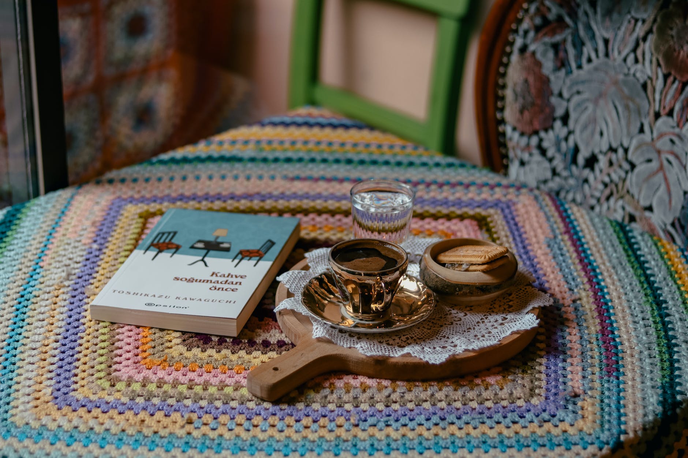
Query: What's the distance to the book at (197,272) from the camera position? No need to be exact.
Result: It's roughly 0.89 metres from the lens.
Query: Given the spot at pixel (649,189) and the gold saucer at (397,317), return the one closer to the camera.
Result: The gold saucer at (397,317) sits closer.
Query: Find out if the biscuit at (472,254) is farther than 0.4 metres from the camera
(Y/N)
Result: Y
